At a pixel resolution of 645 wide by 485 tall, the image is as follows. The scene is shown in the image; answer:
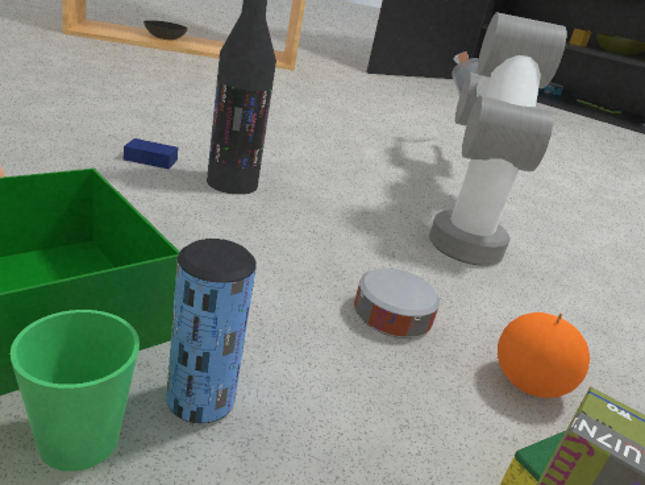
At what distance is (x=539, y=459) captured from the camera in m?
0.398

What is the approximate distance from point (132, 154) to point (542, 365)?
62.4cm

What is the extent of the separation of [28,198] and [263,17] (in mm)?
367

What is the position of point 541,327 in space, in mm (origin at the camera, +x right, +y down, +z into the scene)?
(193, 75, 494)

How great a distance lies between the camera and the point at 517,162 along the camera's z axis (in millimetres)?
684

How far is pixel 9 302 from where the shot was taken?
0.368 meters

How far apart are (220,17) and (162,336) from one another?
217.4cm

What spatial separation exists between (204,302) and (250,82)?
433 mm

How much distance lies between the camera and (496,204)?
71.4cm

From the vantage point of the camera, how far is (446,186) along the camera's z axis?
0.986 m

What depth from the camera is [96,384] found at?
317 millimetres

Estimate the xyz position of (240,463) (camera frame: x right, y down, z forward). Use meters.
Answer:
(-0.058, 0.155, 0.389)

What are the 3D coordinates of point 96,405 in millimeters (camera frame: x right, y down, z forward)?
(-136, 98, 328)

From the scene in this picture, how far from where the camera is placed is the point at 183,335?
14.74 inches

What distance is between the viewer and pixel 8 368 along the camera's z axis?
1.283ft

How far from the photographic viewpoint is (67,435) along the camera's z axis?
33.4 cm
